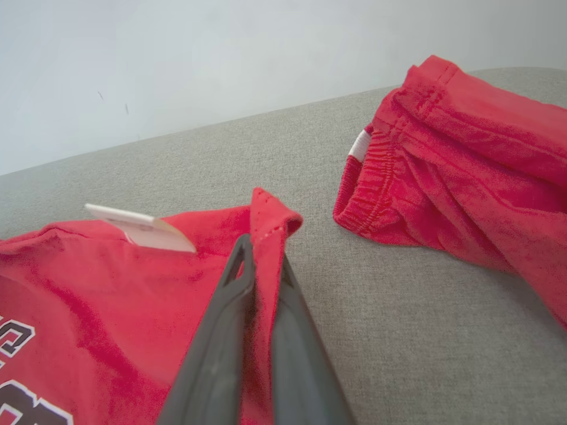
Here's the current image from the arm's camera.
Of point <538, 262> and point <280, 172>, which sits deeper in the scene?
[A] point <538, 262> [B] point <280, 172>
[B]
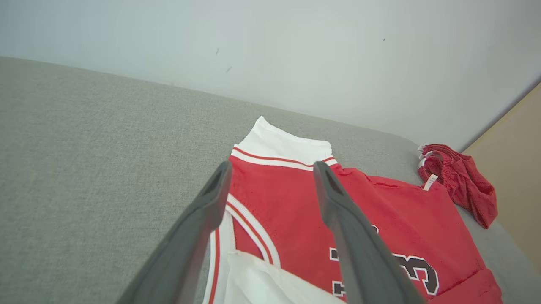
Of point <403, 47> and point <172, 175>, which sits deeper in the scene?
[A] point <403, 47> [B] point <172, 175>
[A]
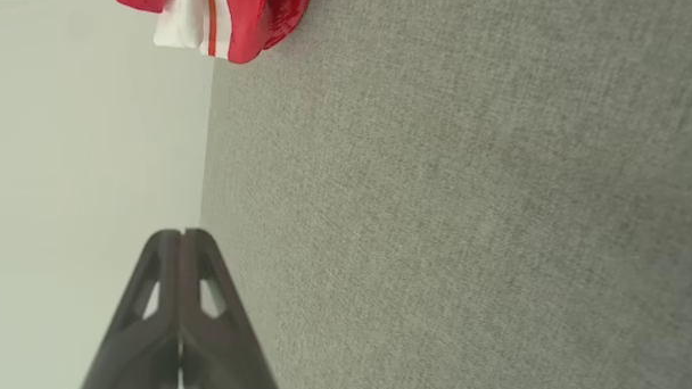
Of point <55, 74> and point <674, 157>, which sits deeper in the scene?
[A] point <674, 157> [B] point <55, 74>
[B]
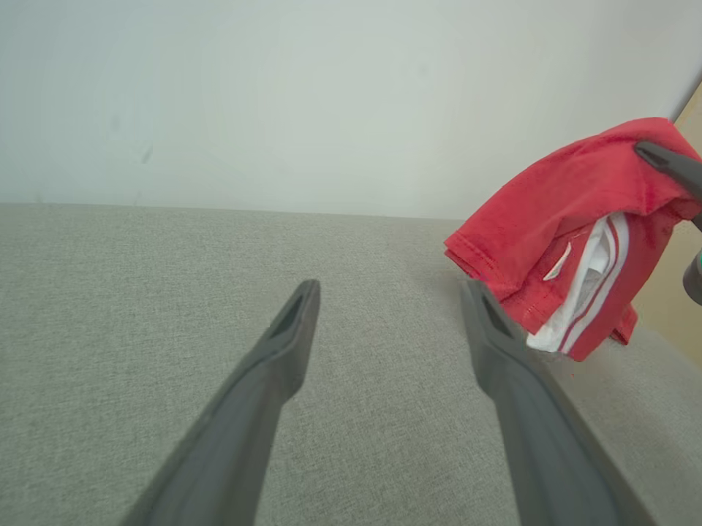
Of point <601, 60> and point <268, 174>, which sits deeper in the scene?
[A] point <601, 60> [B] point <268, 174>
[A]
